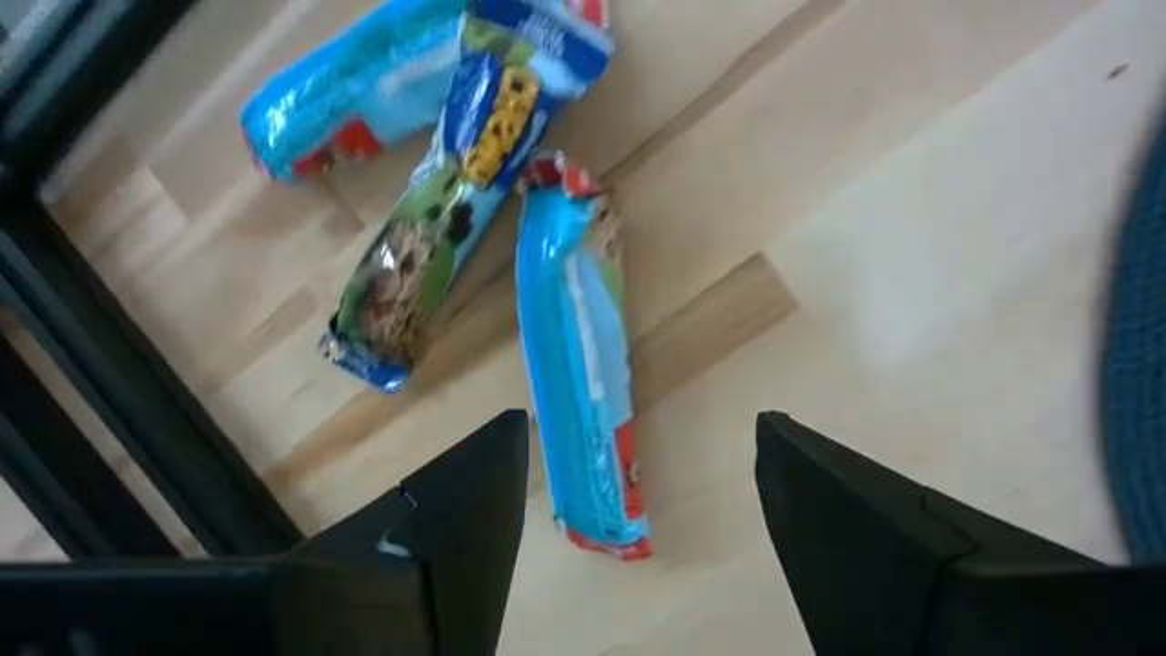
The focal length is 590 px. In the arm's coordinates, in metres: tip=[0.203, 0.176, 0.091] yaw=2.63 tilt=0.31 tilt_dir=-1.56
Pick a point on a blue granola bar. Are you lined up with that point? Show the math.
Blue granola bar: pixel (582, 356)
Where the gripper would land: (662, 370)
Error right in the picture ≈ -0.022 m
Error up in the picture ≈ 0.007 m
Picture right, in the arm's axes = (cos(yaw), sin(yaw)) = (cos(2.63), sin(2.63)) = (-0.872, 0.490)
Picture up, in the arm's axes = (-sin(yaw), cos(yaw)) = (-0.490, -0.872)
Move = error right * picture right + error up * picture up = -0.022 * (-0.872, 0.490) + 0.007 * (-0.490, -0.872) = (0.016, -0.017) m
Target = tip + move = (0.203, 0.176) + (0.016, -0.017) = (0.219, 0.159) m
Length of the move = sqrt(0.016^2 + (-0.017)^2) = 0.023 m
Lined up (within 0.02 m)? 0.023 >= 0.02, so no
